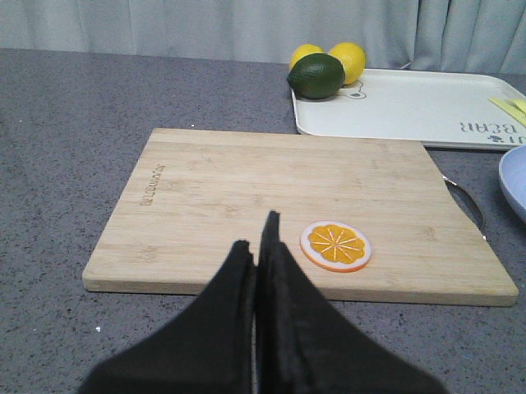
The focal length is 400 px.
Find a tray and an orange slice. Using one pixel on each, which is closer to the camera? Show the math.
Tray: pixel (442, 110), depth ≈ 61.5 cm
Orange slice: pixel (333, 245), depth ≈ 33.2 cm
Compare the depths: 33.2 < 61.5
Closer: orange slice
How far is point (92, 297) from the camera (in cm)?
30.1
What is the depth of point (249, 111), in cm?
58.6
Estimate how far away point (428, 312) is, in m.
0.306
